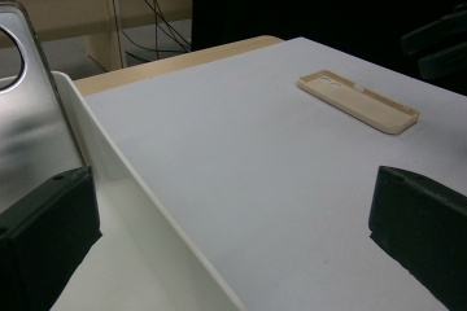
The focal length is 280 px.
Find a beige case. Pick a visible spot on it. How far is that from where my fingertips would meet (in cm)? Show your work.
Where the fingertips would meet: pixel (235, 174), depth ≈ 11.4 cm
Beige case: pixel (385, 114), depth ≈ 40.1 cm
Forward = object depth - fingertip depth = 40.1 - 11.4 = 28.7 cm
Right of the fingertips ≈ 24.1 cm
Down from the fingertips ≈ -6.6 cm
Straight-line distance = √(forward² + right² + down²) = √(28.7² + 24.1² + (-6.6)²) = 38.1 cm
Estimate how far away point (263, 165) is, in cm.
31.5
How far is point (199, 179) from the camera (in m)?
0.291
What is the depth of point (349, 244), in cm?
24.5
